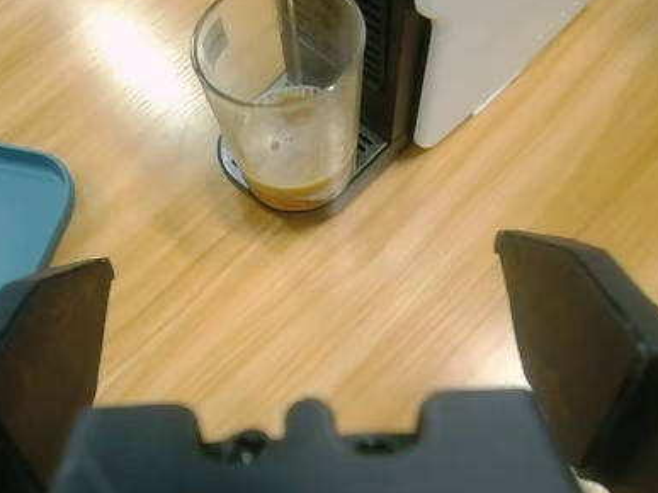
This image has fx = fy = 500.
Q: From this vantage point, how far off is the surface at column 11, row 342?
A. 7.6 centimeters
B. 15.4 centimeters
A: A. 7.6 centimeters
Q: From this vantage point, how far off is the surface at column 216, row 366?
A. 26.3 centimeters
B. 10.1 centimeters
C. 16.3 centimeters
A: A. 26.3 centimeters
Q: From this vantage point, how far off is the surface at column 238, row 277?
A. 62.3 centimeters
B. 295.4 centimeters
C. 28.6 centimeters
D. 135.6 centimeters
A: C. 28.6 centimeters
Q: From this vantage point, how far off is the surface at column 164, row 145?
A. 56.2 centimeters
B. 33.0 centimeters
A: B. 33.0 centimeters
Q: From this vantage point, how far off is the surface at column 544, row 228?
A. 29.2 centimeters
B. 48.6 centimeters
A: A. 29.2 centimeters
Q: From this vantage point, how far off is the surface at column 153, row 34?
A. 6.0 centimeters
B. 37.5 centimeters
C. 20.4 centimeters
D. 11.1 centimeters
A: B. 37.5 centimeters
